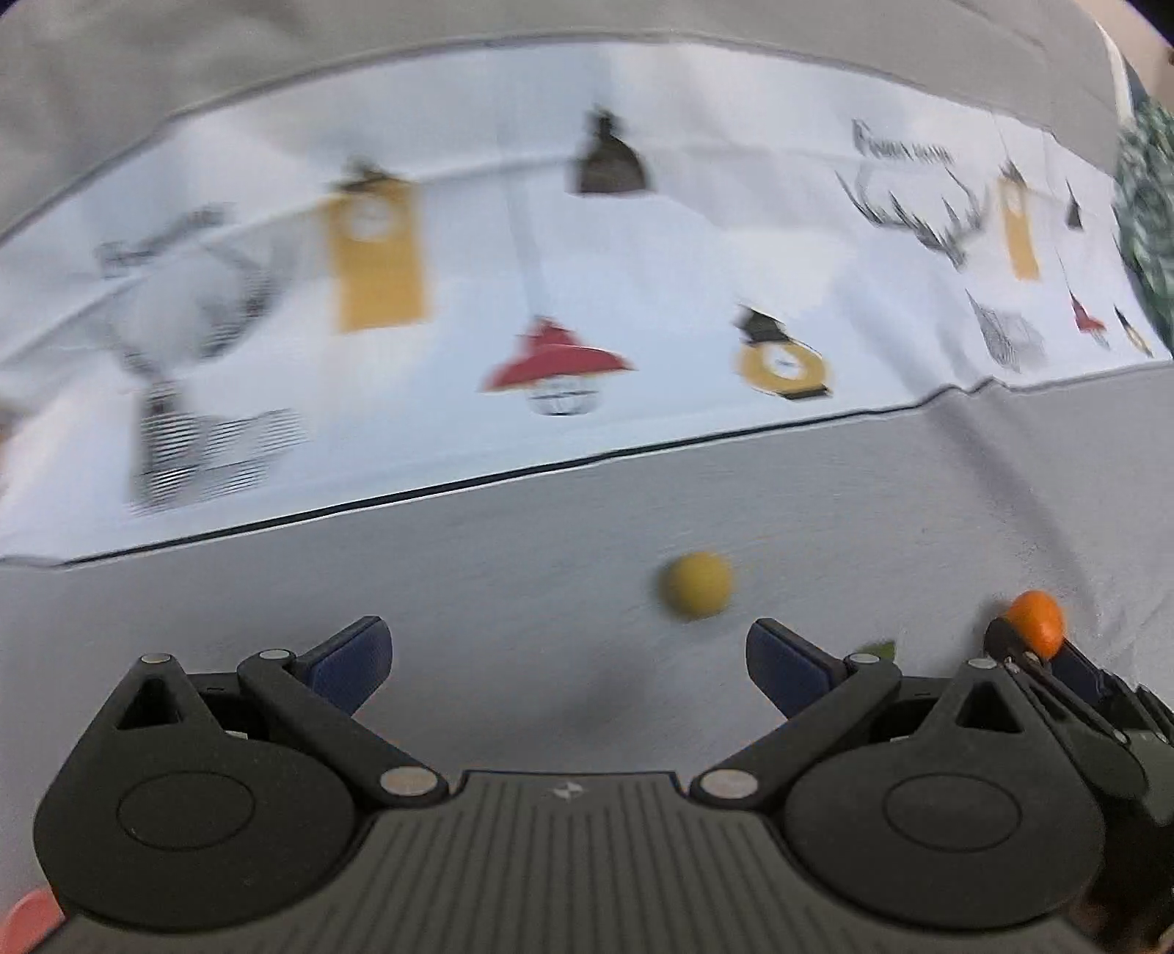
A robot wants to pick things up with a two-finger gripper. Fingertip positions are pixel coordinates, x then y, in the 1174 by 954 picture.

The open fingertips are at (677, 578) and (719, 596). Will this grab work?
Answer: No

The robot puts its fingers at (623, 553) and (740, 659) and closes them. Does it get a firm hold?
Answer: No

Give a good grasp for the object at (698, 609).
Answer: [[649, 563], [748, 611]]

